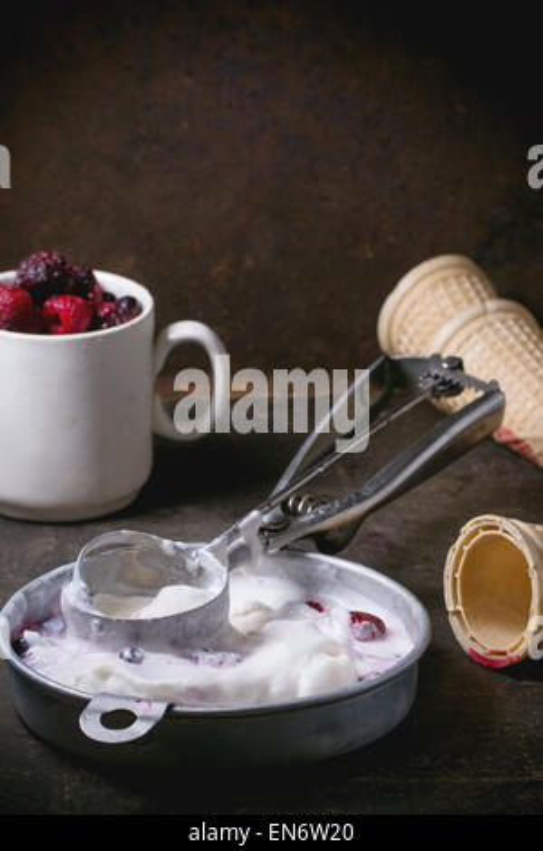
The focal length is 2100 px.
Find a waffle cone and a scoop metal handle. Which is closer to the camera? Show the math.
Waffle cone: pixel (429, 303), depth: about 107.0 cm
Scoop metal handle: pixel (399, 468), depth: about 86.9 cm
Comparison: 86.9 < 107.0
Closer: scoop metal handle
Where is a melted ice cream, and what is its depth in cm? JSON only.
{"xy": [243, 652], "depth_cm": 80.5}
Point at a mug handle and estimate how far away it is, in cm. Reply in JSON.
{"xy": [216, 363], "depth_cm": 98.1}
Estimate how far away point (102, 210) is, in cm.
109.0
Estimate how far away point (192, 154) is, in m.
1.086
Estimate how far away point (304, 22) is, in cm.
106.4
